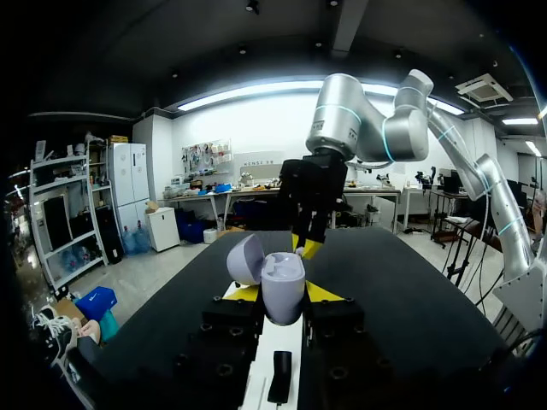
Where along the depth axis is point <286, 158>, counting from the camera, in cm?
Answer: 304.8 cm
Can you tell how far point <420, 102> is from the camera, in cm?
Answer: 26.6 cm
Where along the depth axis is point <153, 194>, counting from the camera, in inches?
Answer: 110.1 in
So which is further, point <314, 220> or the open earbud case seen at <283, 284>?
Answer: point <314, 220>
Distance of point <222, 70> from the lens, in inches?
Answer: 83.0 in
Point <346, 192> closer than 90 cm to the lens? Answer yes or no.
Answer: no
